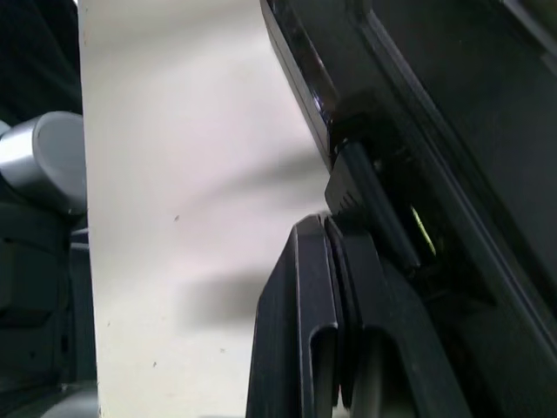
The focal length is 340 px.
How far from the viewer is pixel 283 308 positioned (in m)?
0.06

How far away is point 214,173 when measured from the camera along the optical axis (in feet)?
0.42

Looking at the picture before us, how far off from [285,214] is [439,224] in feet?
0.18

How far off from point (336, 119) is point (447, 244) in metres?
0.04

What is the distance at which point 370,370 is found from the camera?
0.06 meters

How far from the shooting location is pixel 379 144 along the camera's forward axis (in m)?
0.08

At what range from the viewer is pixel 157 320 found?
0.372 feet

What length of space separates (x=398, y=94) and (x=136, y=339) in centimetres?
10.7

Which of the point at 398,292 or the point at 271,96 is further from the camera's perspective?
the point at 271,96

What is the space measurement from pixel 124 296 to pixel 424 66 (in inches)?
4.54

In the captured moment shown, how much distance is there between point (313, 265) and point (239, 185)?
0.06m

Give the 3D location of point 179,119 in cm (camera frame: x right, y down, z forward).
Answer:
(-3.9, -3.7, 14.2)

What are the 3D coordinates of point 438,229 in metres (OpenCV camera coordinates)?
(0.034, 0.004, 0.070)

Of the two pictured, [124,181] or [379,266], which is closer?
[379,266]

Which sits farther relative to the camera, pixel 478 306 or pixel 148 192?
pixel 148 192

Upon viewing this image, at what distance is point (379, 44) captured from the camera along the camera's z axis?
8.8 cm

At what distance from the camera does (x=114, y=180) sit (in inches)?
5.40

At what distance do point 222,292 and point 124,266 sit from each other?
0.127 feet

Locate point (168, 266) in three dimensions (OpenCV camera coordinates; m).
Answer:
(-0.037, 0.020, 0.119)

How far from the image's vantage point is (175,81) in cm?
15.0

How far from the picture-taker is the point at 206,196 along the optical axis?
0.413ft
